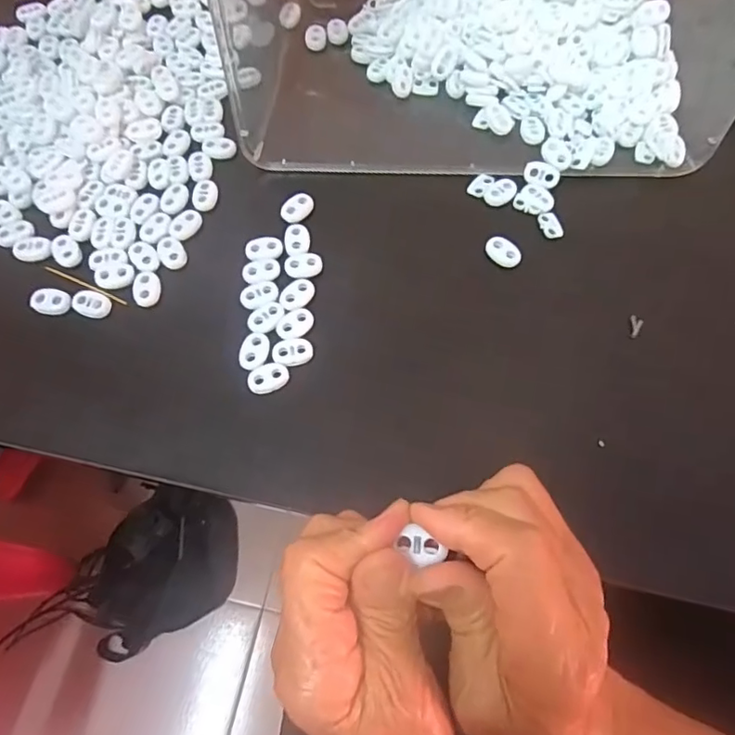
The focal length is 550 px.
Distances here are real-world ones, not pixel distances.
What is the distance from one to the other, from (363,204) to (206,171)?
4.19 inches

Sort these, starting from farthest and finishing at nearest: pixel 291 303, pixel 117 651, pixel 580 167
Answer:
pixel 117 651 > pixel 580 167 > pixel 291 303

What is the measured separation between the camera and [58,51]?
403 mm

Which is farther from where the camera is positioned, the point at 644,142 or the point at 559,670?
the point at 644,142

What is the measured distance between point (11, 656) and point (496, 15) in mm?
1066

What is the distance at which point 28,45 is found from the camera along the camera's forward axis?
405mm

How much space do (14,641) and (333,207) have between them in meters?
0.912

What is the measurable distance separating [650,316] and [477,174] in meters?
0.141

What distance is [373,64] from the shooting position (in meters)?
0.393

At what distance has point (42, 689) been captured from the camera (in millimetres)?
901

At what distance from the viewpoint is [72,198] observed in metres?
0.346

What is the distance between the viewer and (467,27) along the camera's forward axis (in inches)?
14.84

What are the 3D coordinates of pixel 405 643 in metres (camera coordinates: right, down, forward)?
(0.013, 0.098, 0.194)

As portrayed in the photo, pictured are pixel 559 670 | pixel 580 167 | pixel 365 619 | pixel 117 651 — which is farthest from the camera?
pixel 117 651

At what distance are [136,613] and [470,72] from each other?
95.7 centimetres

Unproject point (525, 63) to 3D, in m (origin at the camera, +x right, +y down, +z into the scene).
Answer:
(0.108, -0.208, 0.375)

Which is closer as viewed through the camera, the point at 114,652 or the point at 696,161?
the point at 696,161

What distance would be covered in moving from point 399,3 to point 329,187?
6.19 inches

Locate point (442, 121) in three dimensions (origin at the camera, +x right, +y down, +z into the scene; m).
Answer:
(0.052, -0.170, 0.379)

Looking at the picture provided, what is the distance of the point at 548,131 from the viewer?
0.365m

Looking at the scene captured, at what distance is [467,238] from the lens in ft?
1.126

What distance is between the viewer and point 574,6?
373 mm
